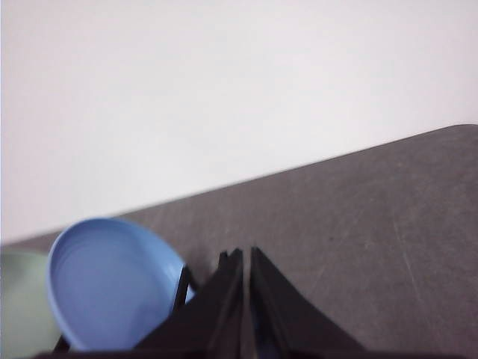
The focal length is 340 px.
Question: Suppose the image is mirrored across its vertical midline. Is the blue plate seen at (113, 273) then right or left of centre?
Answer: right

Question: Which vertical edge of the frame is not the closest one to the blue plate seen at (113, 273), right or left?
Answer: right

